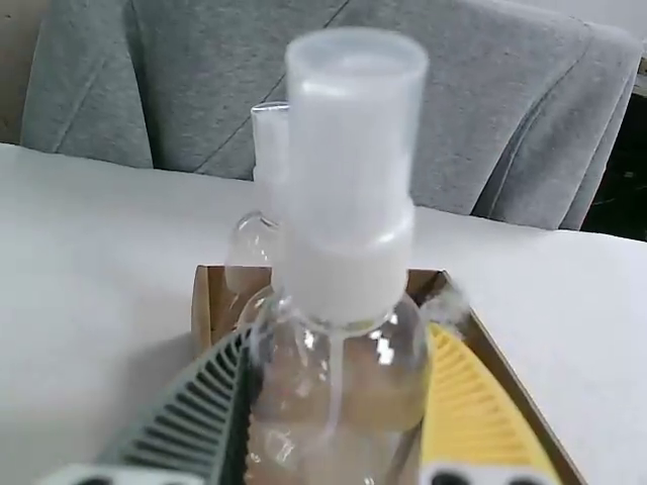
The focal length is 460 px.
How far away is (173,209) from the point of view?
401 millimetres

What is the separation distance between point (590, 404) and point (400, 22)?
0.31m

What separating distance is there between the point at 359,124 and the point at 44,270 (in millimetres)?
316

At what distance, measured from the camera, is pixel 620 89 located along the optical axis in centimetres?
39.7

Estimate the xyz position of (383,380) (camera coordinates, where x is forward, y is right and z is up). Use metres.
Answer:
(0.090, 0.012, -0.027)

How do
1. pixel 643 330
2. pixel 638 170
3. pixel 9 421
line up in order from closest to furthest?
pixel 9 421 < pixel 643 330 < pixel 638 170

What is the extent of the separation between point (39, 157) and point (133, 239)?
15.2cm

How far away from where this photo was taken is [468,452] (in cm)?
7.8

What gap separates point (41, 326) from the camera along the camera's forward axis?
0.27 meters

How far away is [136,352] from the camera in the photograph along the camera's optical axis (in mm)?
274

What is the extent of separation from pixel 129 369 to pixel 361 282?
22.4 cm

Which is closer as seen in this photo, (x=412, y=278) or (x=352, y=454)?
(x=352, y=454)

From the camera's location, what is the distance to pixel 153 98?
1.373 ft

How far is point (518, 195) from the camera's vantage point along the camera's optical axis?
514mm

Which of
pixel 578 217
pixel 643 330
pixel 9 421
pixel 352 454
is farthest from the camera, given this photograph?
pixel 578 217

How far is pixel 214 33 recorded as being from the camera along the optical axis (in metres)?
0.37

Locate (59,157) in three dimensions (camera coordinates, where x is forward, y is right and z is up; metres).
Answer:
(0.426, -0.247, 0.081)

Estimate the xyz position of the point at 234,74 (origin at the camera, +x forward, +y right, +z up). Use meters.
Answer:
(0.393, -0.078, 0.146)

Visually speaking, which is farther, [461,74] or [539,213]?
[539,213]

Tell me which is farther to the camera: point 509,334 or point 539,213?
point 539,213

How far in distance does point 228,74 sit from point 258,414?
1.155 feet

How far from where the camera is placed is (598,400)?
0.32m

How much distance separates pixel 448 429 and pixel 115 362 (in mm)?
234
